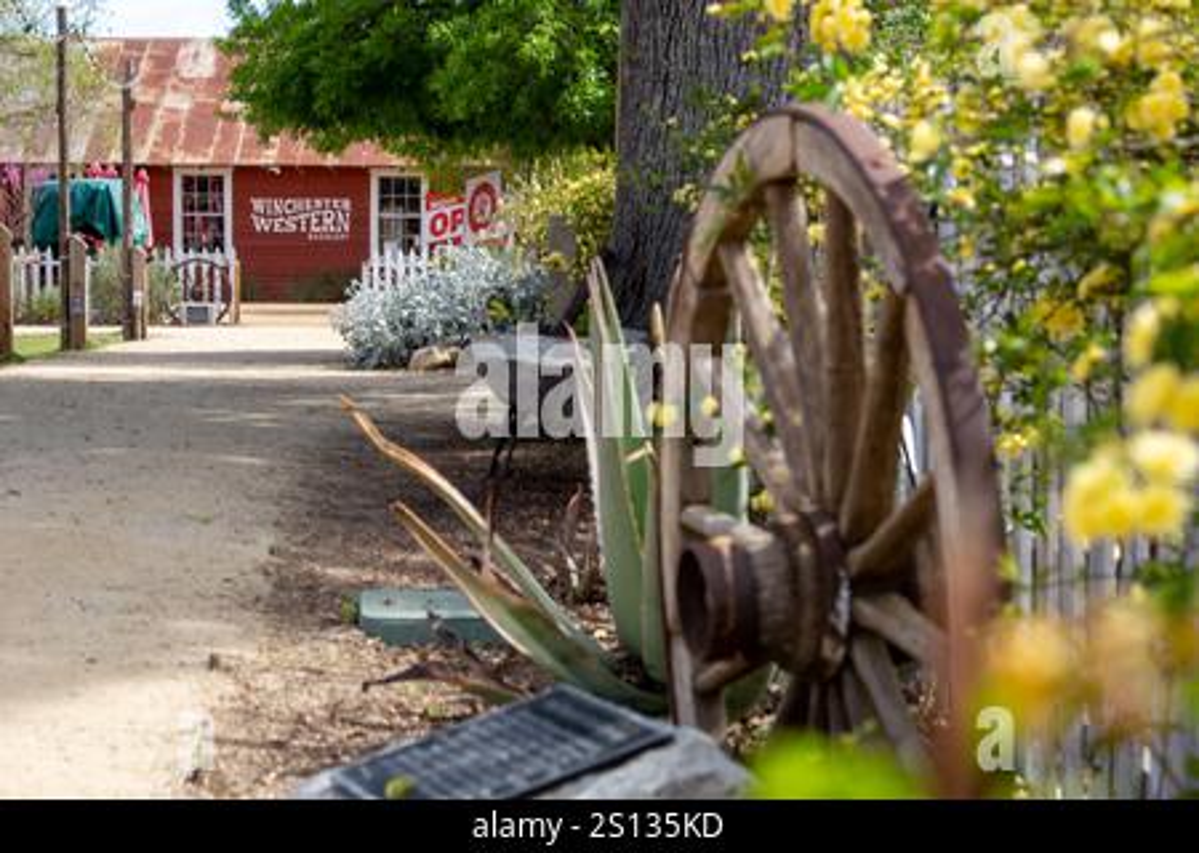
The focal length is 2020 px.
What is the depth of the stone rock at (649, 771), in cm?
304.9
